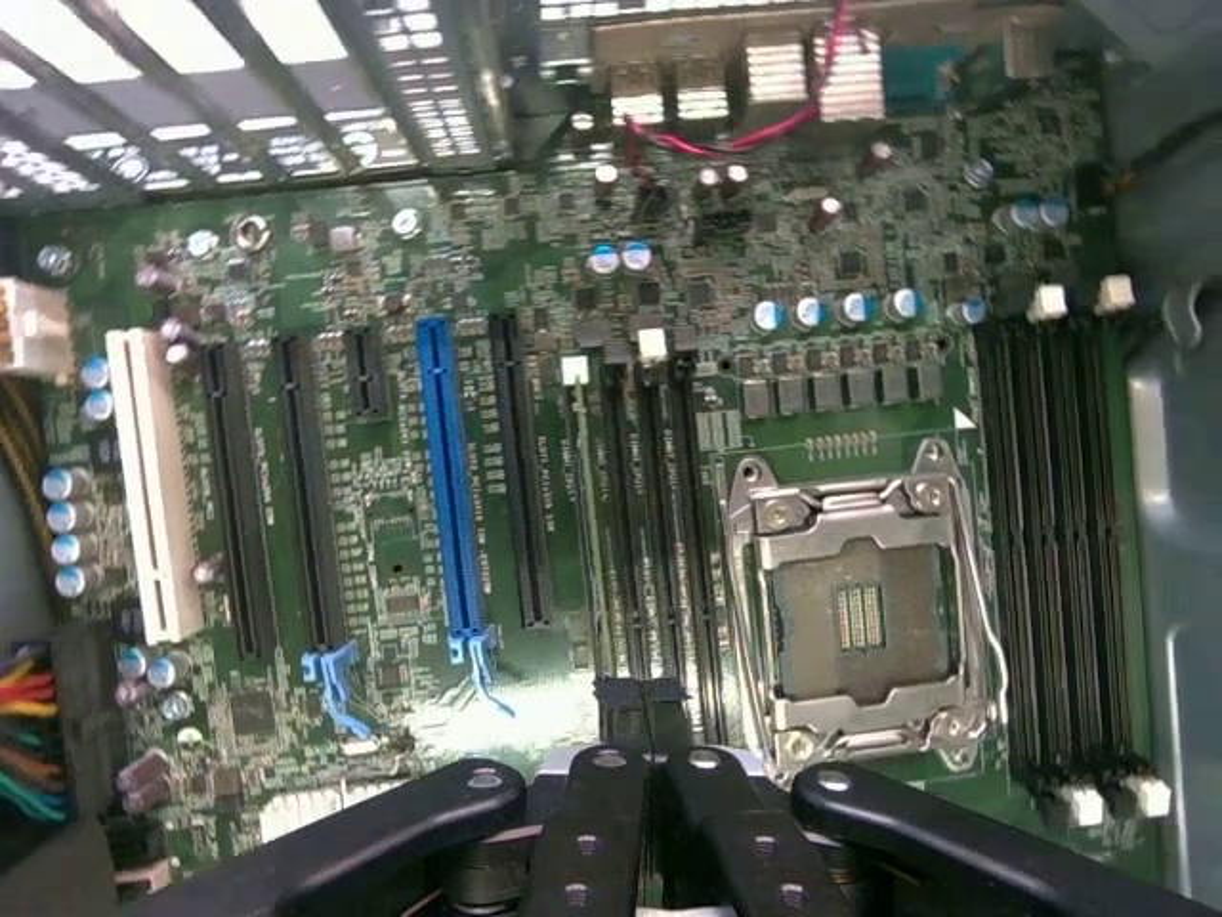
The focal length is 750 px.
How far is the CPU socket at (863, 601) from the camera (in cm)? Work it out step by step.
True span ~ 8.3 cm
Opposite edges: (852, 480), (878, 754)
Span in pixels = sqrt((878 - 852)**2 + (754 - 480)**2) = 275 px
Depth = focal length * true span / span in pixels = 750 * 8.3 / 275 = 22.6 cm
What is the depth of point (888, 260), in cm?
22.5
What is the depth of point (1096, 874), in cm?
8.0
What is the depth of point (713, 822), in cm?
8.9
